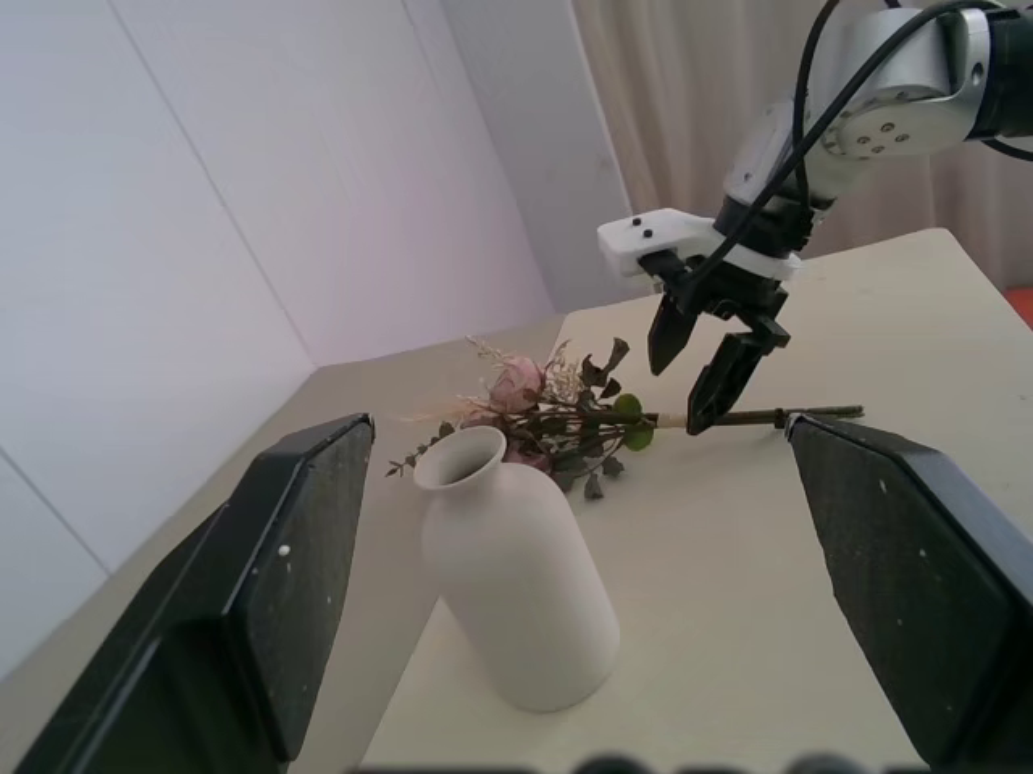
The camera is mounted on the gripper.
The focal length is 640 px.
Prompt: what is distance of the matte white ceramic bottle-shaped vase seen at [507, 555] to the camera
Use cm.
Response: The depth is 32cm.

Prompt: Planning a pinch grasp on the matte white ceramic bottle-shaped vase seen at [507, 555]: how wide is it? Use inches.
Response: About 3in.

